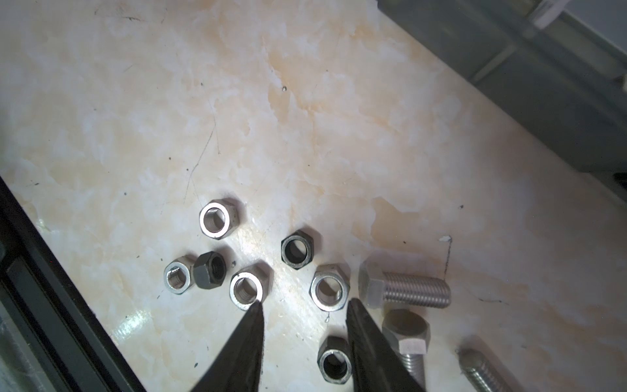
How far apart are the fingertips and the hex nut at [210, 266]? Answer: approximately 8.1 centimeters
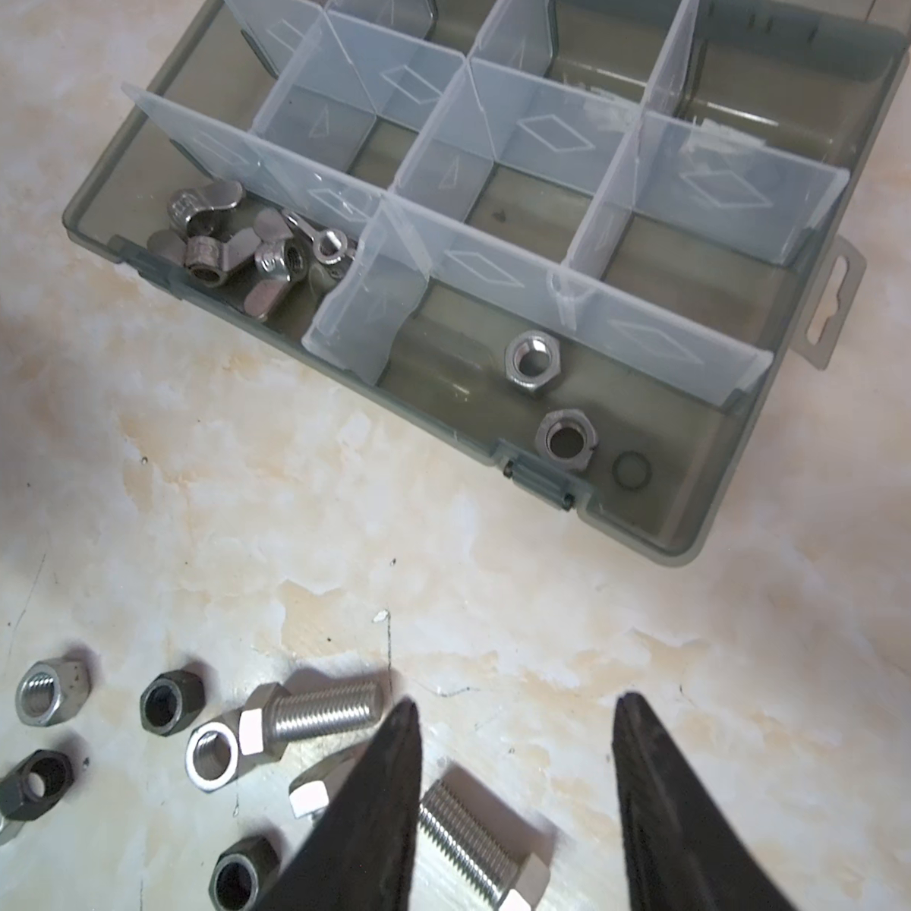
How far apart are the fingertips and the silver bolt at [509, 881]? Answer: approximately 11.8 centimeters
